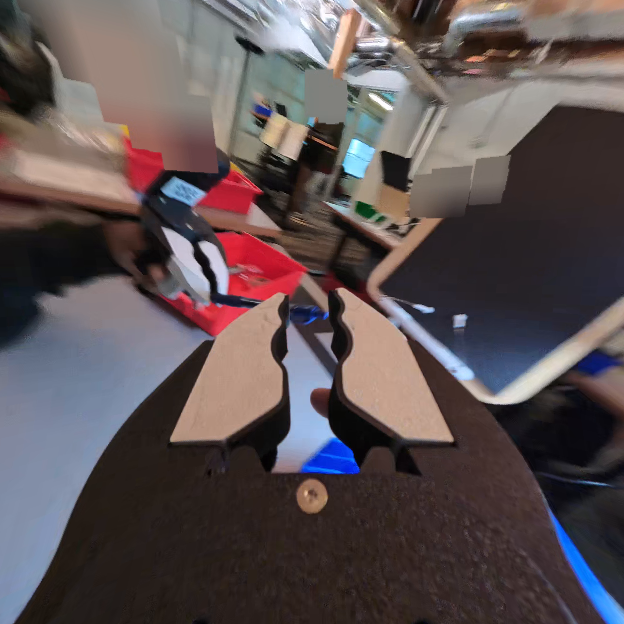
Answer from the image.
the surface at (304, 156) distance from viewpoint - 330.5 cm
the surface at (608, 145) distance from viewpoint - 39.6 cm
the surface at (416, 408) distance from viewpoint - 7.0 cm
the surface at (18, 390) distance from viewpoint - 30.5 cm
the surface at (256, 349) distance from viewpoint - 9.0 cm
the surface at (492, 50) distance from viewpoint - 320.3 cm
